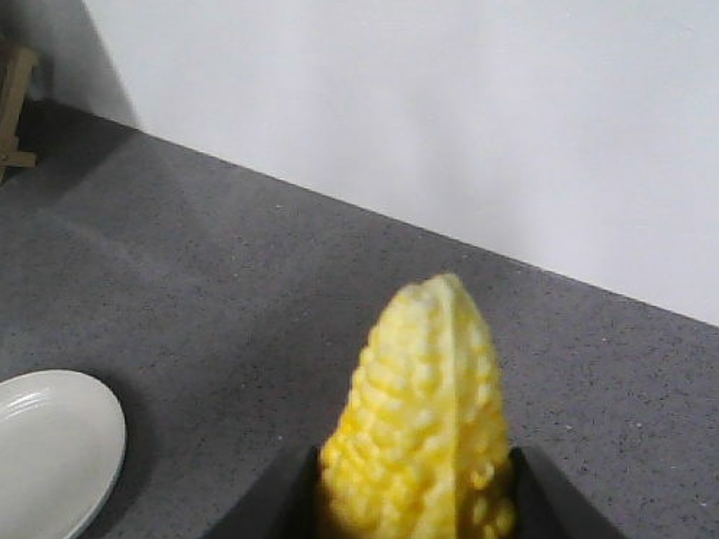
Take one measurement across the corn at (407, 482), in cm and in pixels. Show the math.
Actual size ~ 2.9 cm
Edge pixels: (321, 482), (509, 482)
Apparent size = 509 - 321 = 188 px
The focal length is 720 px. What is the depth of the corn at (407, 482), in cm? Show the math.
Depth = focal length * actual size / apparent size = 720 * 2.9 / 188 = 11.1 cm
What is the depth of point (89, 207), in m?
0.845
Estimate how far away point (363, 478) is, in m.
0.104
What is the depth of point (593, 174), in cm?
54.5
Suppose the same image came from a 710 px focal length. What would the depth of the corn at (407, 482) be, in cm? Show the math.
Depth = focal length * actual size / apparent size = 710 * 2.9 / 188 = 11.0 cm
